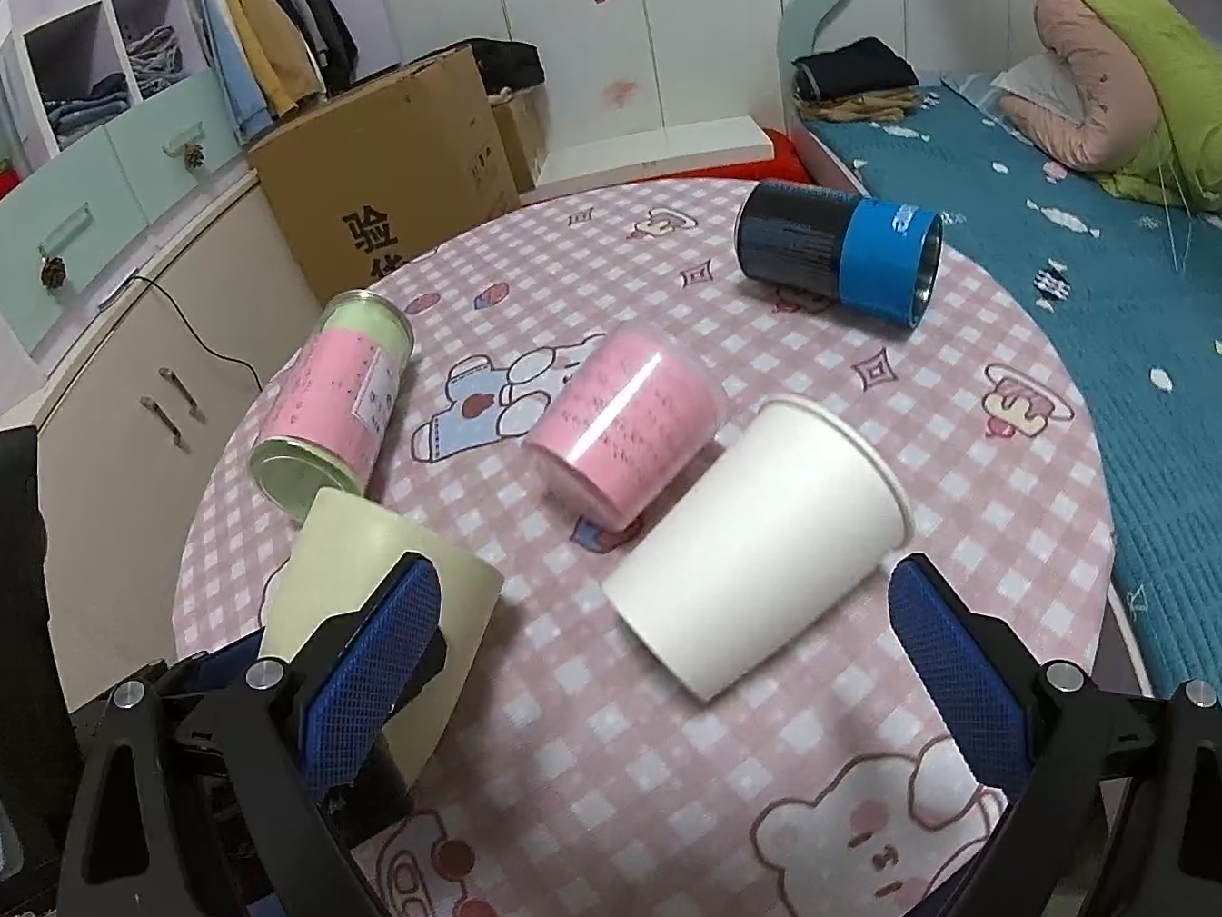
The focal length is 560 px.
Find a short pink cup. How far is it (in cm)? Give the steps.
Location: (625, 430)
Opposite edges: (568, 381), (674, 478)
Size in pixels = sqrt((674 - 568)**2 + (478 - 381)**2) = 144 px
Actual size ~ 5.8 cm
Depth = focal length * actual size / size in pixels = 560 * 5.8 / 144 = 22.6 cm
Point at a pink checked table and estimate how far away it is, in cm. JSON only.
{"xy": [979, 448], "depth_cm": 23.0}
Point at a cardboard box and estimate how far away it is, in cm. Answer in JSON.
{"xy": [389, 194], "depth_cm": 94.5}
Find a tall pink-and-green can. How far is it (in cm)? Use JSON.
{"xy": [334, 403], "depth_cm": 25.0}
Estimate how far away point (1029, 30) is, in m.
1.256
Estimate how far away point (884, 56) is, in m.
1.209
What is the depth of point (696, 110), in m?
1.543
